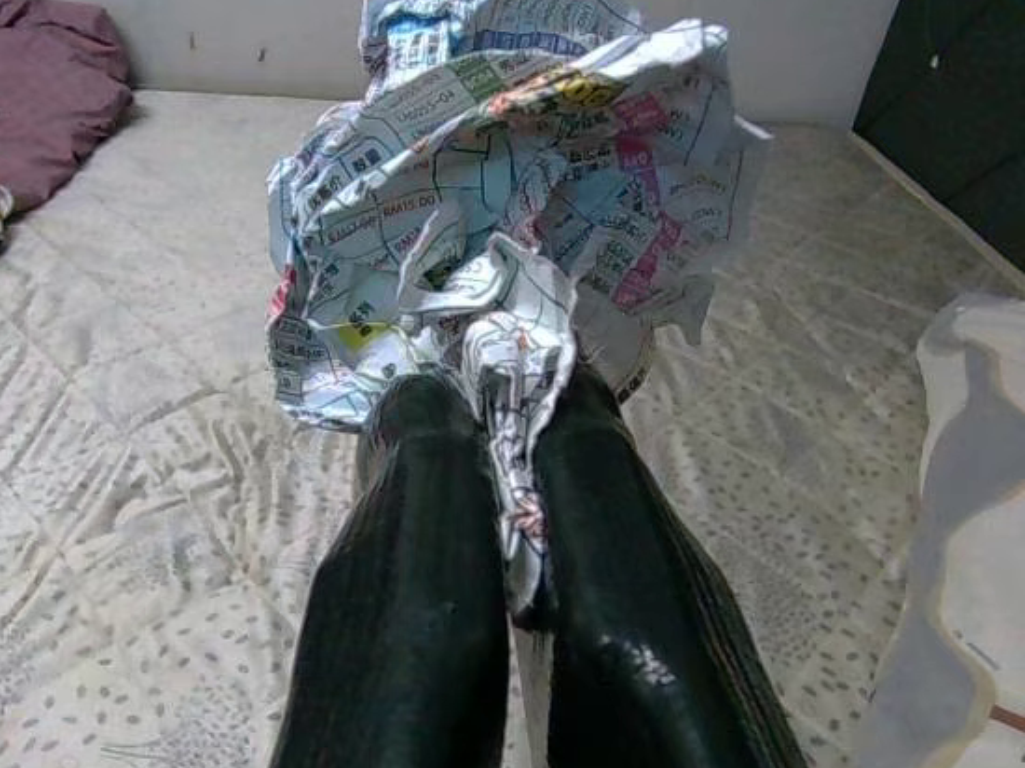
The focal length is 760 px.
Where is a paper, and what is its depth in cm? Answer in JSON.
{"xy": [533, 187], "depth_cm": 10.8}
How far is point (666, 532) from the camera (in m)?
0.064
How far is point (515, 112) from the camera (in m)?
0.103
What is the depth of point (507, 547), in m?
0.068
